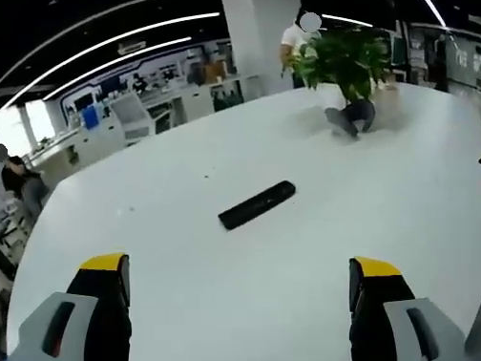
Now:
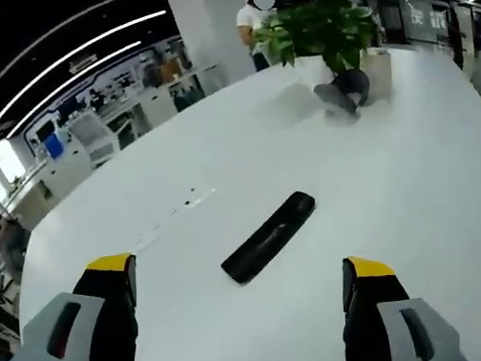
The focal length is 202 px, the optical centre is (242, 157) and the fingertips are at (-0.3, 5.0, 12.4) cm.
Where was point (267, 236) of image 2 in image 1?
[255, 204]
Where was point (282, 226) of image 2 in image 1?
[269, 201]
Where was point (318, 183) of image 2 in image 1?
[304, 180]
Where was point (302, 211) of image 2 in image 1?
[284, 194]
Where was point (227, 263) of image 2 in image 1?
[223, 214]
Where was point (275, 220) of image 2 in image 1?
[264, 195]
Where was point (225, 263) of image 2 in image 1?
[221, 214]
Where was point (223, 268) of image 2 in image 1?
[219, 217]
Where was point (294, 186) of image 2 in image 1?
[286, 179]
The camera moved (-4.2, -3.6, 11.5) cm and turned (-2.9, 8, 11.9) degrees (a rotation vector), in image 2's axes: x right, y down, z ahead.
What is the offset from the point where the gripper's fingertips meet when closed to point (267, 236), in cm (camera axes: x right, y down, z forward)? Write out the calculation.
Match in image 1: (255, 204)
Lens distortion: too large to triangulate
Estimated depth ≈ 24.0 cm
Right of the camera ≈ 3.1 cm
Down from the camera ≈ 10.0 cm
Offset = (right, down, depth) − fingertips = (3.1, 10.0, 24.0) − (-0.3, 5.0, 12.4) = (3.4, 5.0, 11.6) cm
Between the fingers? no
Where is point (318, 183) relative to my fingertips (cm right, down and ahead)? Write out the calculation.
Match in image 1: (304, 180)
Lens distortion: small
Corrected for the turn = (304, 180) rotated by (2.9, -8, -11.9) degrees = (276, 159)
Parallax in x = 276 − 318 = -42 px
Pixels from centre = 276 − 242 = 34 px
Depth = (focal length × move right − pixels from centre × move ahead) / parallax = (202 × (-4.2) − 34 × 11.5) / (-42) = (-848.4 − 391) / (-42) = -1239.4 / (-42) = 29.5 cm
Right of the camera ≈ 11.7 cm
Down from the camera ≈ 4.1 cm
Offset = (right, down, depth) − fingertips = (11.7, 4.1, 29.5) − (-0.3, 5.0, 12.4) = (12.0, -0.9, 17.1) cm
Between the fingers? no
